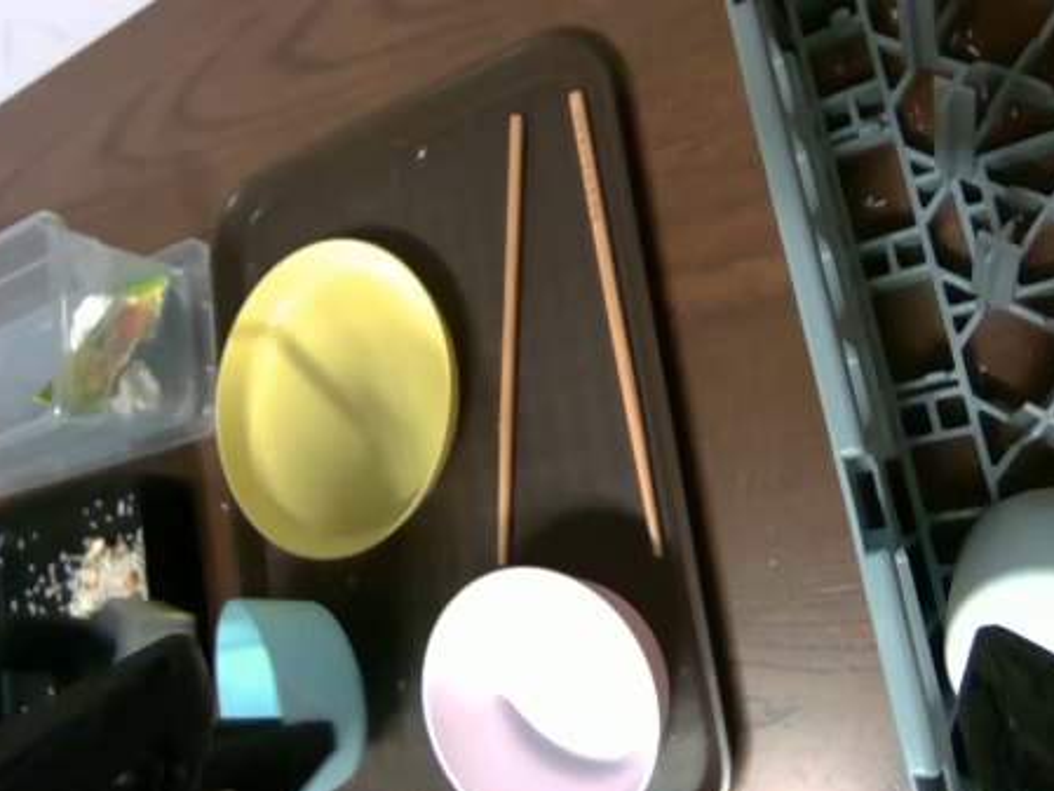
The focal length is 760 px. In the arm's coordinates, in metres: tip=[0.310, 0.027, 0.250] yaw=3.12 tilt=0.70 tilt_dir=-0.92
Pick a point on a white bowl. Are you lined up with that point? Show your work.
White bowl: at (543, 672)
Where the gripper would land if lowered vertically: (856, 553)
Gap right in the image ≈ -0.150 m
Gap up in the image ≈ -0.064 m
Image right, in the arm's axes = (cos(yaw), sin(yaw)) = (cos(3.12), sin(3.12)) = (-1.000, 0.022)
Image up, in the arm's axes = (-sin(yaw), cos(yaw)) = (-0.022, -1.000)
Move = gap right × image right + gap up × image up = -0.150 × (-1.000, 0.022) + (-0.064) × (-0.022, -1.000) = (0.151, 0.061) m
Goal = tip + move = (0.310, 0.027) + (0.151, 0.061) = (0.461, 0.088) m
Distance to move = √(0.151² + 0.061²) = 0.163 m
Lined up (within 0.02 m)? 0.163 ≥ 0.02, so no
